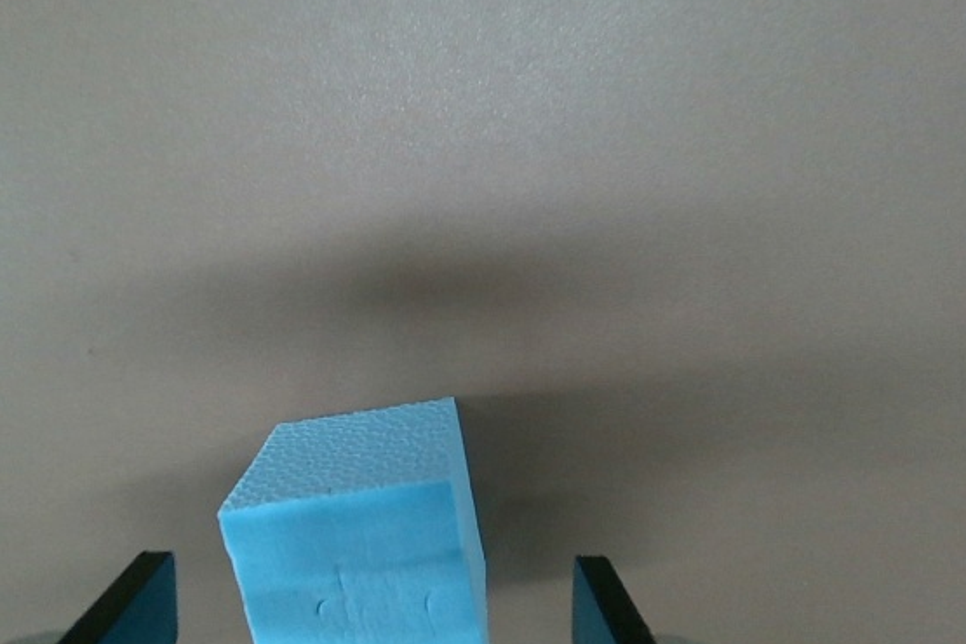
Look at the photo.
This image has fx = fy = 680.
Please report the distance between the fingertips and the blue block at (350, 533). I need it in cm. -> Approx. 2.1 centimetres.
